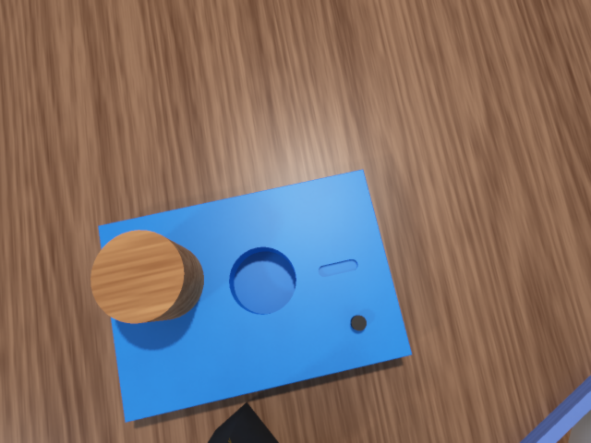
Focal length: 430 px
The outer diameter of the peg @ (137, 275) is 2.2 inches.
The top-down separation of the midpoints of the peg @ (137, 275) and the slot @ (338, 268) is 4.9 inches.
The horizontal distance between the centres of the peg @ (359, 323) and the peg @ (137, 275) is 5.5 inches.
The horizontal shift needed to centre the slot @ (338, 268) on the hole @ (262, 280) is 2.2 inches.
